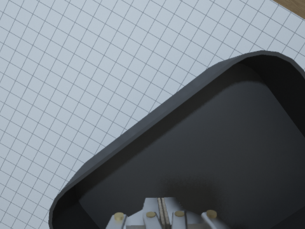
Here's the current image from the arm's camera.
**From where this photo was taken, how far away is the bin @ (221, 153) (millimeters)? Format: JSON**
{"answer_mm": 273}

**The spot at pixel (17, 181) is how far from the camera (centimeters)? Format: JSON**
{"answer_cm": 27.7}

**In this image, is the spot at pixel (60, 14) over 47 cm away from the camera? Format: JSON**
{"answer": false}

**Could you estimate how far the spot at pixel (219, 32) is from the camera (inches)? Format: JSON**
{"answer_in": 10.2}

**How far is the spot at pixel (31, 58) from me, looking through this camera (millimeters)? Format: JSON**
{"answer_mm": 259}

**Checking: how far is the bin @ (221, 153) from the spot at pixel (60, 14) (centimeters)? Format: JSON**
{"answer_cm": 23.7}

